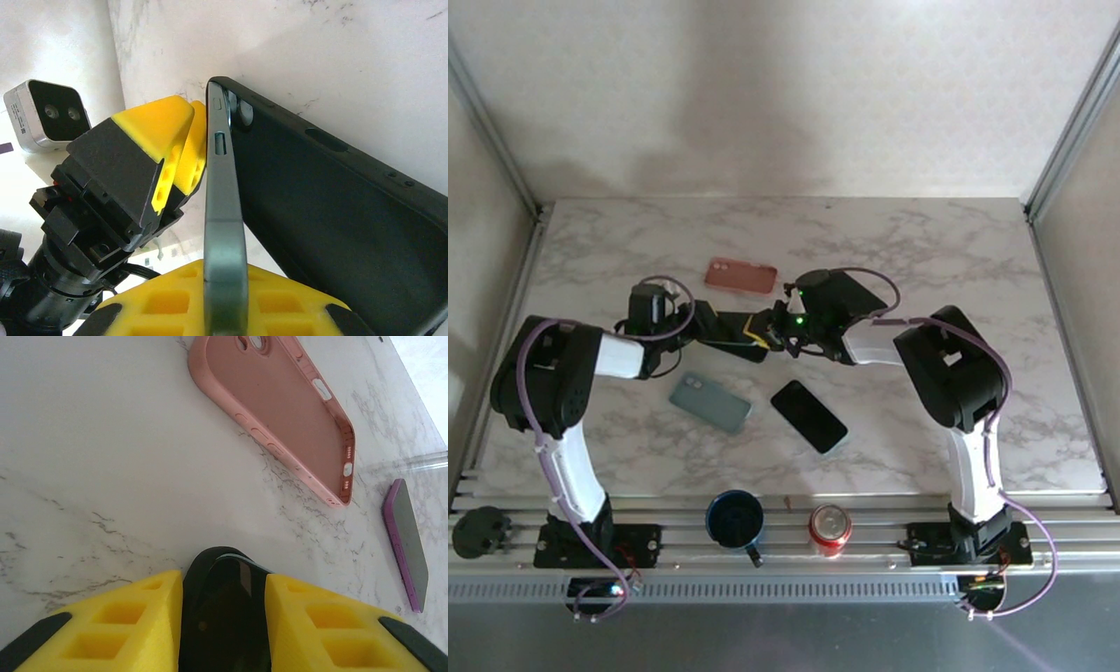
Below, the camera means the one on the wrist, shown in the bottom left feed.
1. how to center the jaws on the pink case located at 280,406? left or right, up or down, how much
Right: 3.1 cm and up: 4.3 cm.
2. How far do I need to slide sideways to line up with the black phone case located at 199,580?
Left: 1.0 cm.
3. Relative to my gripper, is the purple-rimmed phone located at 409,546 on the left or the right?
Right.
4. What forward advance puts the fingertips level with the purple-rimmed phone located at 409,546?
16.9 cm.
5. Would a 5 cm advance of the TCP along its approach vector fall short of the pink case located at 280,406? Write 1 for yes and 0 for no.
1
